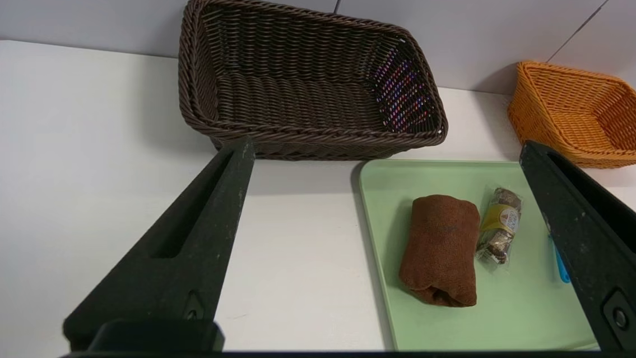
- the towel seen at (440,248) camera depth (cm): 38.3
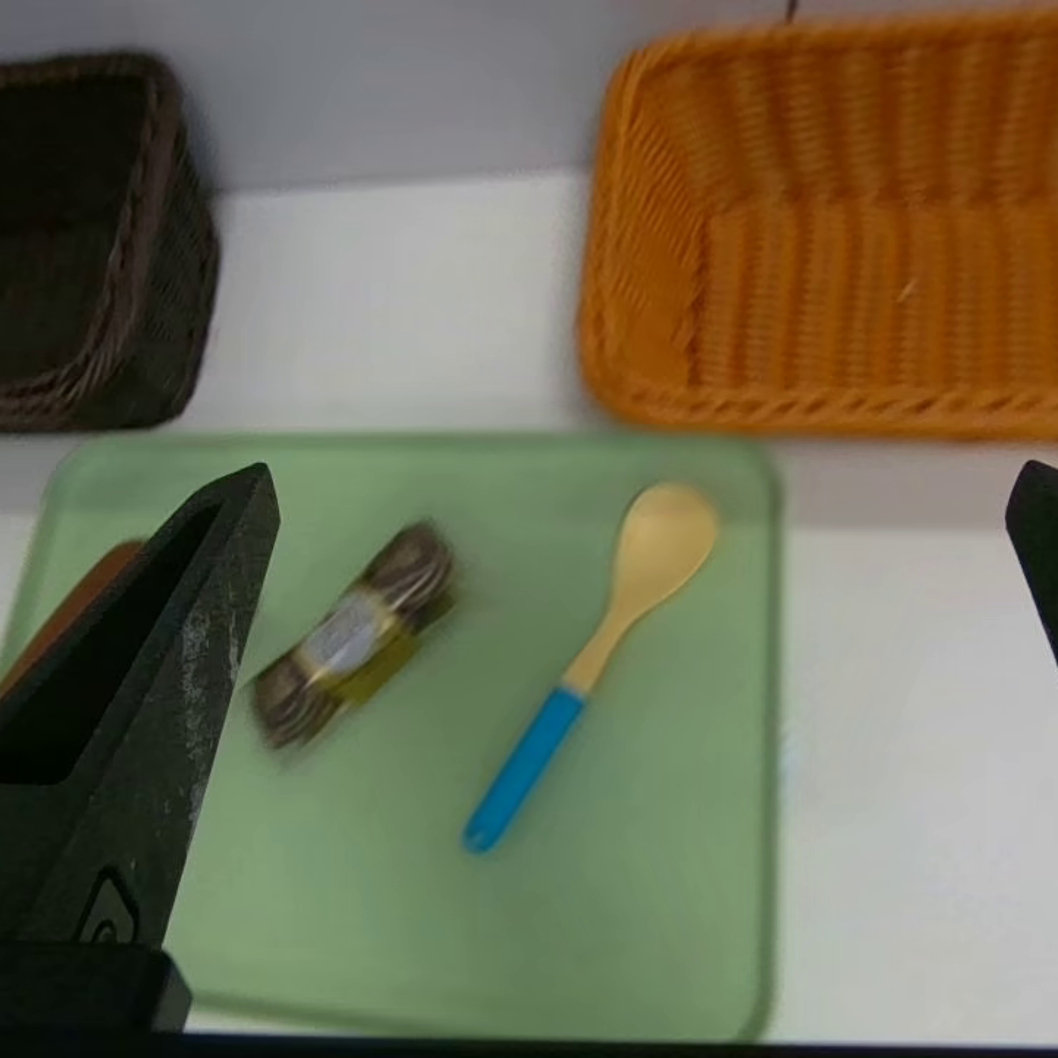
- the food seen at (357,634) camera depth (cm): 41.4
